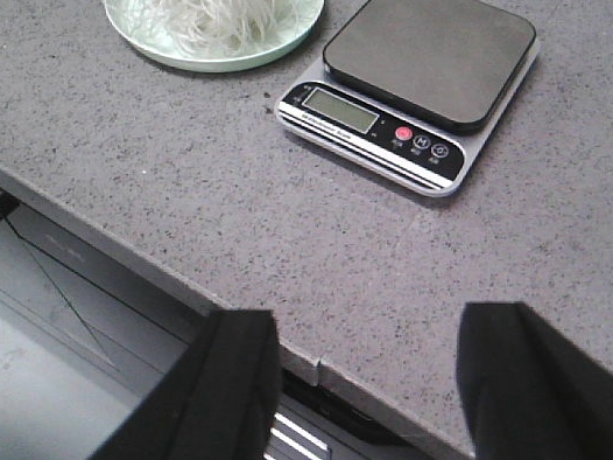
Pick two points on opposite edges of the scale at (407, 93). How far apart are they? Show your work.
Real span ≈ 14.2 cm
Edges: (337, 33), (495, 126)
Span in pixels = sqrt((495 - 337)^2 + (126 - 33)^2) = 183 px
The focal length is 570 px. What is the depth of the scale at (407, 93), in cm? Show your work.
Distance = focal length * real span / span in pixels = 570 * 14.2 / 183 = 44.2 cm
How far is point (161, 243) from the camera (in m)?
0.369
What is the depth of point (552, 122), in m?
0.463
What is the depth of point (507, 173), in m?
0.427
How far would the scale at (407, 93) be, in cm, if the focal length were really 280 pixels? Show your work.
Distance = focal length * real span / span in pixels = 280 * 14.2 / 183 = 21.7 cm
